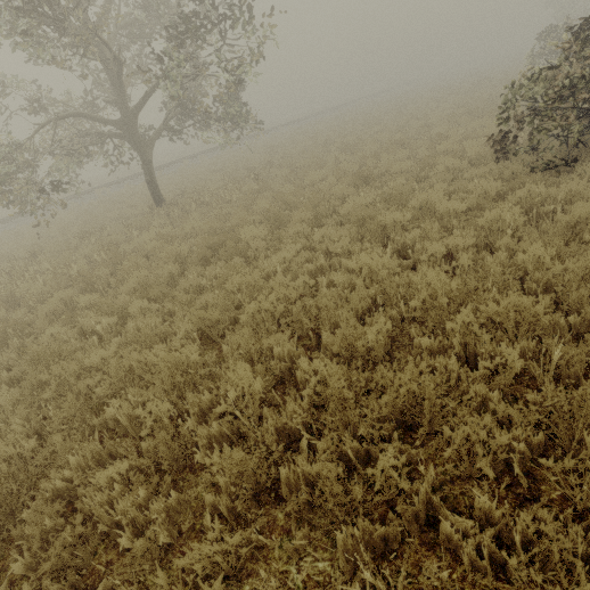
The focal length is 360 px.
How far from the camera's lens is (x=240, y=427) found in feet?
12.7

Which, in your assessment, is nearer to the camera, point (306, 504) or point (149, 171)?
point (306, 504)

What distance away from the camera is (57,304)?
7963mm

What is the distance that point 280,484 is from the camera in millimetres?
3323

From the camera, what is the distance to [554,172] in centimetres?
766

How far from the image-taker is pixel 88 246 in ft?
37.8

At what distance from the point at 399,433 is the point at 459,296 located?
189 centimetres

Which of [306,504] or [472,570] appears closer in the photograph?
[472,570]

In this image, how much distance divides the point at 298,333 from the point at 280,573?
2972mm

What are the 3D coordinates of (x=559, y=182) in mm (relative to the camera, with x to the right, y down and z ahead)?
(5390, -2283, 7234)

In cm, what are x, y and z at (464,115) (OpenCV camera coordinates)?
(719, -760, 1523)

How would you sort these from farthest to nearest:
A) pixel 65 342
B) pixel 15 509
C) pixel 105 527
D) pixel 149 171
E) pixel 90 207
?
pixel 90 207 > pixel 149 171 > pixel 65 342 > pixel 15 509 > pixel 105 527

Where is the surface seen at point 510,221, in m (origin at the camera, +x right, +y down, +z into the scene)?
(3.47, -1.18, 5.73)

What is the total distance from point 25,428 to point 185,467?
232 centimetres

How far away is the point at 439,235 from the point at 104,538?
590cm

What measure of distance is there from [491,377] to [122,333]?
554 centimetres

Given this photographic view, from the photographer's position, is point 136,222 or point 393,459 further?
point 136,222

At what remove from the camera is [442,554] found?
251cm

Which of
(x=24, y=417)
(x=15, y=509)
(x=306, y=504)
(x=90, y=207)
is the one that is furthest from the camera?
(x=90, y=207)

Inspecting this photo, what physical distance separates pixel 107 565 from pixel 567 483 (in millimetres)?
3760

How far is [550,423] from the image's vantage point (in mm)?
2774

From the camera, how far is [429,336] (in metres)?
4.54

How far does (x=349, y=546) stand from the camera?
250 centimetres
